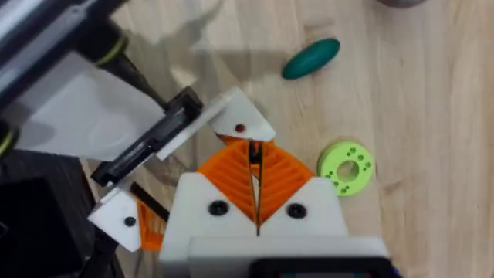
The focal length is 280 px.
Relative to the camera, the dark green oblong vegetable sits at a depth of 38.7cm.
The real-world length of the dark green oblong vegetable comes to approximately 9.0cm.
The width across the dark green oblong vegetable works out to 3.5cm.
